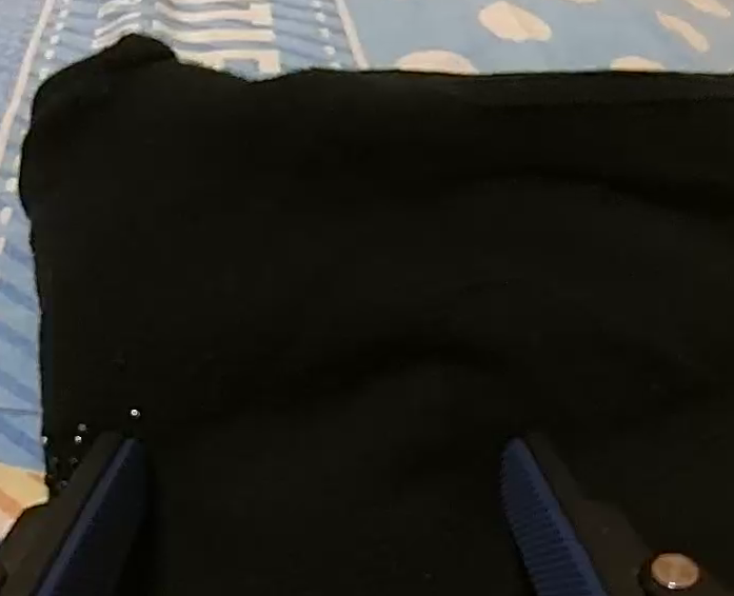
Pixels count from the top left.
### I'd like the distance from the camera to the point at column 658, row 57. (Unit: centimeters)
25cm.

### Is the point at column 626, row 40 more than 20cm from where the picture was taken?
Yes.

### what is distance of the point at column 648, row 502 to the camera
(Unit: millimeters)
115mm.

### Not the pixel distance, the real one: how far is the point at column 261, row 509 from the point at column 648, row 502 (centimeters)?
7cm.

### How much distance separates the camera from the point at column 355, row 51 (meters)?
0.22m.

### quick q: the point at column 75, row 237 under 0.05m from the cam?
No.

